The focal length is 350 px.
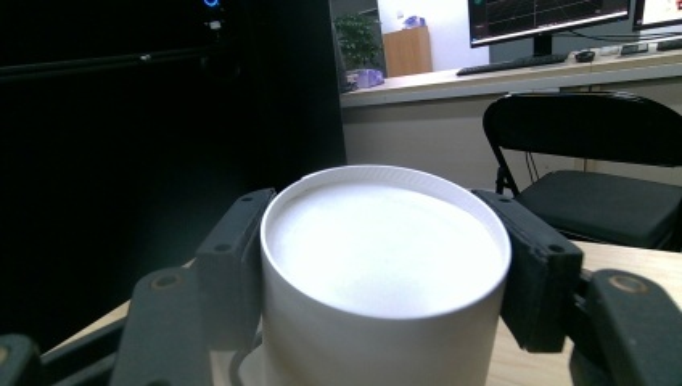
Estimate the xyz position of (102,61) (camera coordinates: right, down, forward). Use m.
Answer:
(-0.780, -0.428, 1.137)

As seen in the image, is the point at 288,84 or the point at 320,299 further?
the point at 288,84

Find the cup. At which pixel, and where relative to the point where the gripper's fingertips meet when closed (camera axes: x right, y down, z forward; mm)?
[378, 322], offset (-2, 16, -51)

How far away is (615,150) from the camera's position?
772 mm

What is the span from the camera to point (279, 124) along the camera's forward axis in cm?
154.6

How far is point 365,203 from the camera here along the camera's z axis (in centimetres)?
9.8

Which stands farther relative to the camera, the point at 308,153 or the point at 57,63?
the point at 308,153

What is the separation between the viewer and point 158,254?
1308 millimetres

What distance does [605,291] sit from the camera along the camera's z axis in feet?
0.200

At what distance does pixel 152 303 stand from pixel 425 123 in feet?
5.370

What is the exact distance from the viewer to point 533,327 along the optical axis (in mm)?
74

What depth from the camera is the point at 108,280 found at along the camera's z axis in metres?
1.172

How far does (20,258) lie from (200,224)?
22.34 inches

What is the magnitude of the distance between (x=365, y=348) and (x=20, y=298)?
53.51 inches

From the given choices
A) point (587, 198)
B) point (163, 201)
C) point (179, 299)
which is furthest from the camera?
point (163, 201)

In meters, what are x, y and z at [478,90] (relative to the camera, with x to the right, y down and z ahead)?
(0.563, -0.414, 1.420)

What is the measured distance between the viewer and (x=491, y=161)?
1.516 m

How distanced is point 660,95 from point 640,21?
38.1 centimetres
